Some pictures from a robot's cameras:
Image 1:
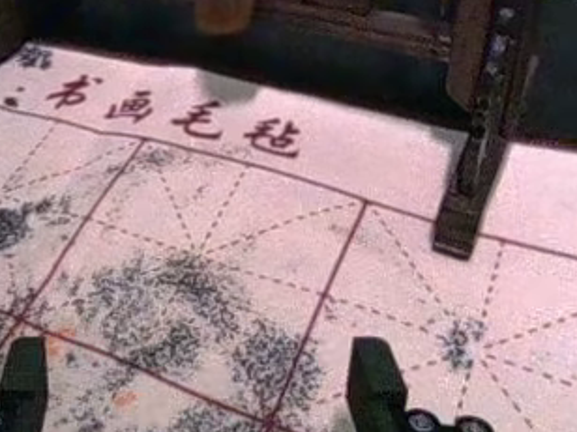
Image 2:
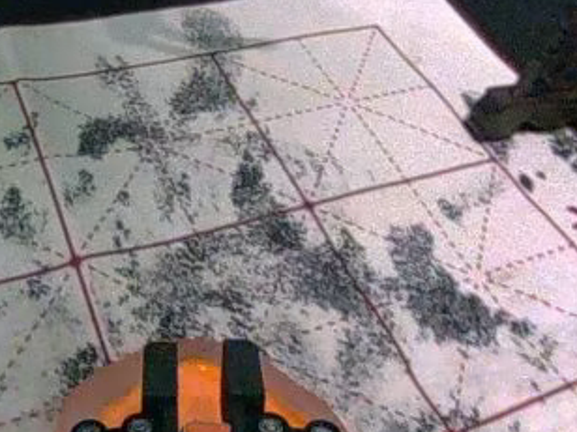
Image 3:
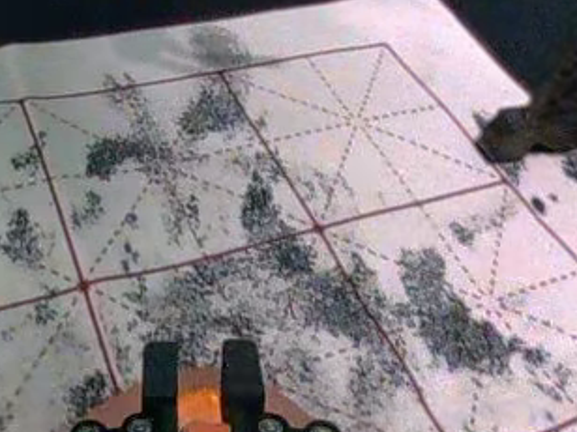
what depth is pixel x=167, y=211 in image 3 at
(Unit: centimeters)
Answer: about 29.3 cm
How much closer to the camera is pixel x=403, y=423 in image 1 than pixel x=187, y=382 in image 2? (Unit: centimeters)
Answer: 6.3 cm
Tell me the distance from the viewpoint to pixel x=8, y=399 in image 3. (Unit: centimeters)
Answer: about 23.1 cm
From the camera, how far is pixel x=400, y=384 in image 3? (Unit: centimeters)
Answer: about 26.9 cm
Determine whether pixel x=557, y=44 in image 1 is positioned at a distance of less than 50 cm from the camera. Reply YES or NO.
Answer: YES
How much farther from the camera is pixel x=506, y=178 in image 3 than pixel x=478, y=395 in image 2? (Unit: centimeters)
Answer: 7.8 cm
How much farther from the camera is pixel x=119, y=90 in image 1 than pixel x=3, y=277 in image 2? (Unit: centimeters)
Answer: 9.4 cm
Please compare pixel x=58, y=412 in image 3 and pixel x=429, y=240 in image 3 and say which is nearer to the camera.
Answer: pixel x=58, y=412 in image 3
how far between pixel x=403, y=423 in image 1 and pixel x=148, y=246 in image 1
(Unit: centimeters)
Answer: about 15.4 cm
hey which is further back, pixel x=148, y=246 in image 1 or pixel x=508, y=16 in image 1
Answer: pixel x=148, y=246 in image 1
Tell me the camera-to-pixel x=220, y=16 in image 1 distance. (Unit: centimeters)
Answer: about 27.3 cm
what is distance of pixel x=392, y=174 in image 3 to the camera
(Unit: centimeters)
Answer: about 33.4 cm
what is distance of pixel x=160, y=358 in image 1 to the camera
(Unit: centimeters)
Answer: about 25.4 cm
